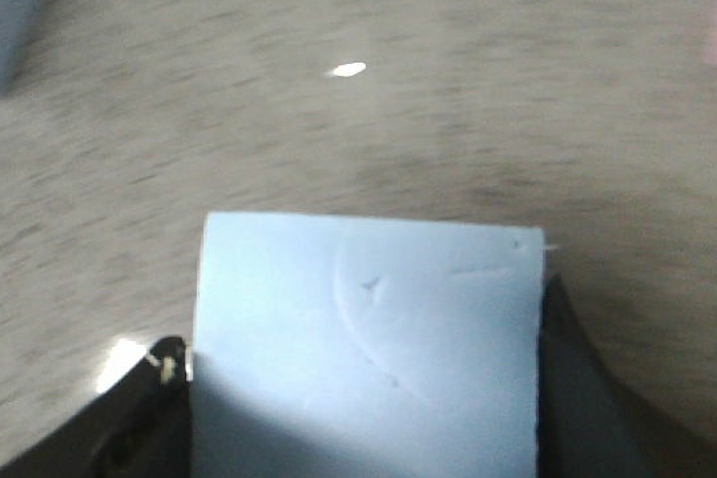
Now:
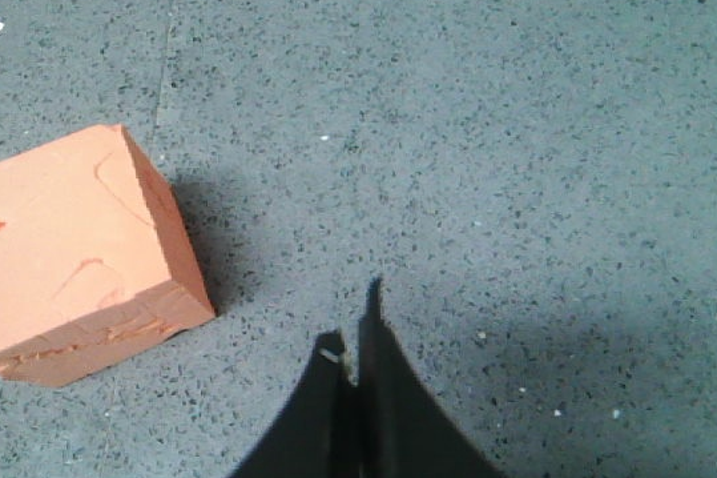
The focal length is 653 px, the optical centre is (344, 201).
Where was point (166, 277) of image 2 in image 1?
out of view
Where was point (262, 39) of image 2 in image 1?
out of view
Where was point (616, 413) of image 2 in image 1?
out of view
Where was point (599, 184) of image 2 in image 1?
out of view
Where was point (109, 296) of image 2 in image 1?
out of view
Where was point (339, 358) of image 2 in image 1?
on the gripper
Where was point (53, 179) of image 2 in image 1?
out of view
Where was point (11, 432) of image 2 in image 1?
out of view
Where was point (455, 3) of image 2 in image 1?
out of view
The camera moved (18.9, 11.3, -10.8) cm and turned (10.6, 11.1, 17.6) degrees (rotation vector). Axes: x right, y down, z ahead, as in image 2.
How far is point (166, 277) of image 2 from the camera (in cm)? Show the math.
Match in image 1: out of view, so can't triangulate
Depth by eye ≈ 19.5 cm
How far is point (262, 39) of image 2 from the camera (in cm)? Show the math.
Match in image 1: out of view, so can't triangulate
Depth by eye ≈ 29.6 cm
